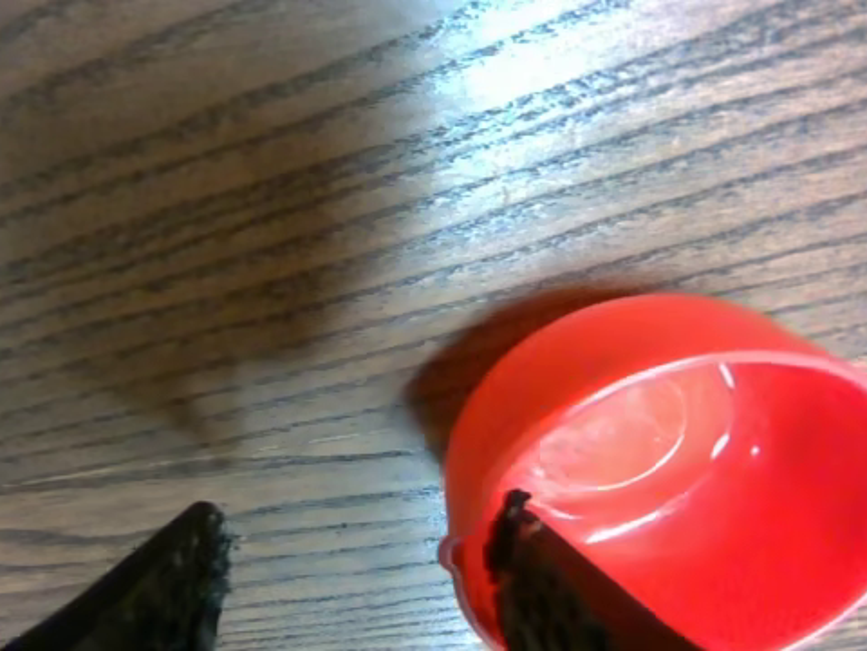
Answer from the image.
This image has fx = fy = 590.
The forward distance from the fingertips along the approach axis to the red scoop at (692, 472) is 0.012 meters.
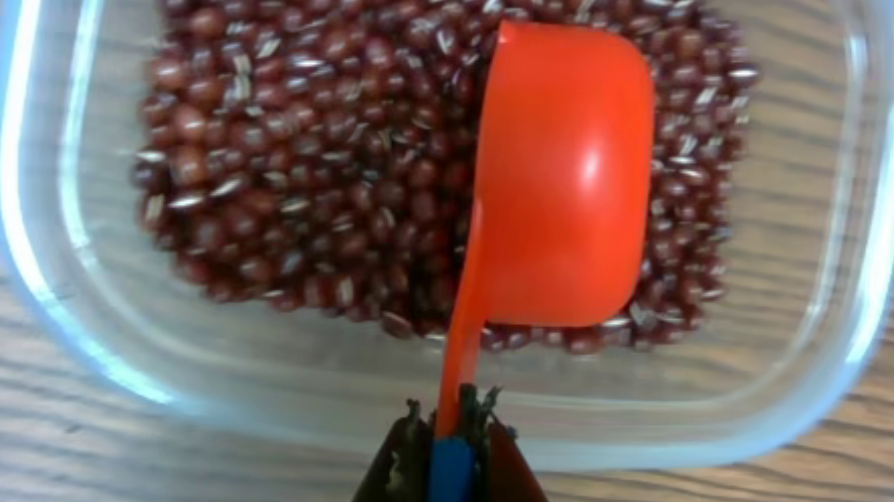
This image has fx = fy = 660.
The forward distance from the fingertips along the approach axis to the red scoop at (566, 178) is 0.030 meters.
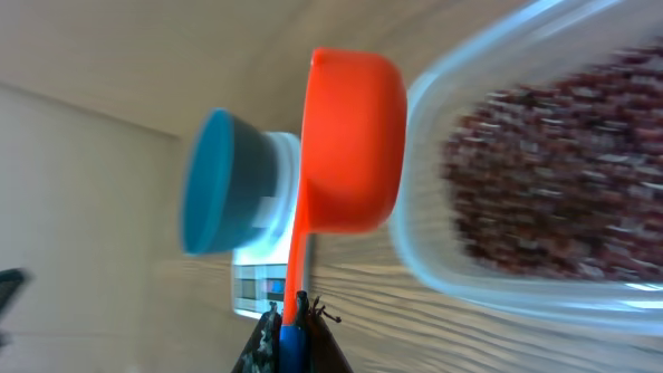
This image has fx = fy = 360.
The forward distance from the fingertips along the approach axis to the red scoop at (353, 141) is 0.025 meters.
